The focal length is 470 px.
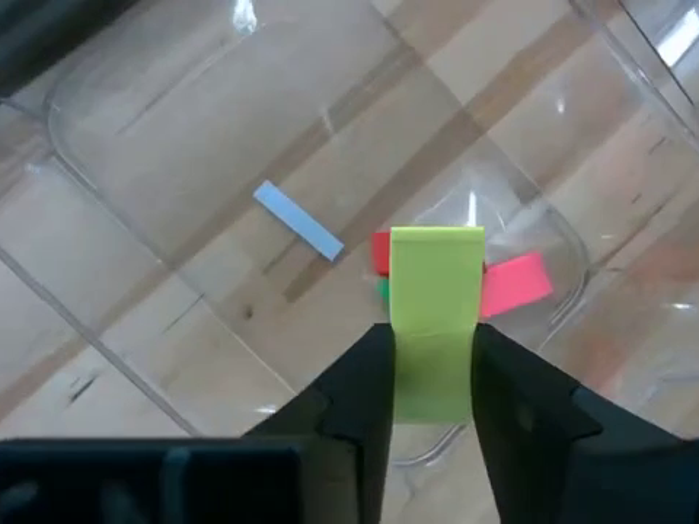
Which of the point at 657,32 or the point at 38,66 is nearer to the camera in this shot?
the point at 38,66

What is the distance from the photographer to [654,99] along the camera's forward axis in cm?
22.9

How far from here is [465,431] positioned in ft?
0.715

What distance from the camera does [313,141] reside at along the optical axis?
216mm

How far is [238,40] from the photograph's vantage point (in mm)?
214

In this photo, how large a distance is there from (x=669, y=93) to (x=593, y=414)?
0.240 metres

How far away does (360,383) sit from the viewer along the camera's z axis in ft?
0.245

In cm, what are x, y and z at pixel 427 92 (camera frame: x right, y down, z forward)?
(3.7, -8.0, 22.0)

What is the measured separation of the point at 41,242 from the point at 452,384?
0.187 meters

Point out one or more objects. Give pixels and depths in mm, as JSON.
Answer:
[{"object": "yellow-green eraser", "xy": [434, 315], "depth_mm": 97}]

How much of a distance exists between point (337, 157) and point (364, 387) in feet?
0.517

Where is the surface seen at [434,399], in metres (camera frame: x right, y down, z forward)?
(0.018, 0.029, 0.099)

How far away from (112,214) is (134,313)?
0.043 meters

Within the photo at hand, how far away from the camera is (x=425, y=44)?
22.1cm

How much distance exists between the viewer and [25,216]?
206mm

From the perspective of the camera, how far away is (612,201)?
226 millimetres

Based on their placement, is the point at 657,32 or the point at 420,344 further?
the point at 657,32
